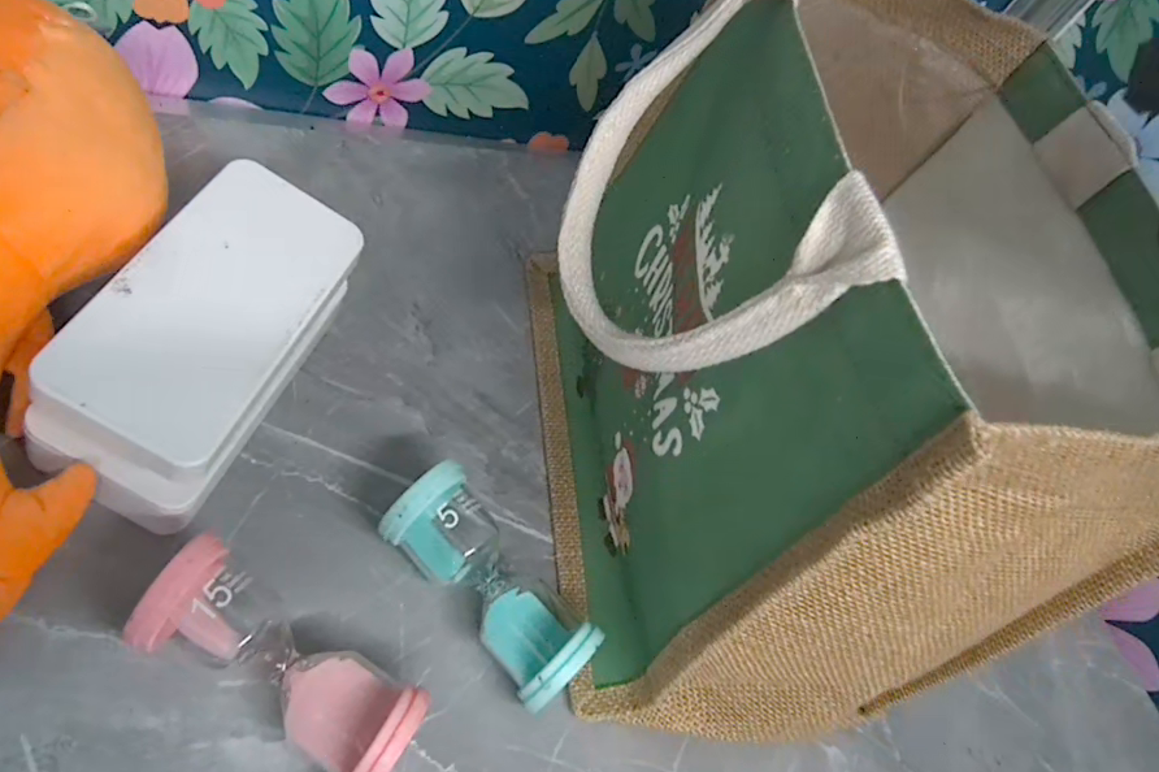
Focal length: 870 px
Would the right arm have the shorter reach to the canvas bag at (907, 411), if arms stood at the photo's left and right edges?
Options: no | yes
yes
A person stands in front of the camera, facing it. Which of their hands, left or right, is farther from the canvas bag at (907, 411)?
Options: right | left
right
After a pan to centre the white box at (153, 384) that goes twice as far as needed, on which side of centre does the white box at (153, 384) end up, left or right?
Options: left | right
right
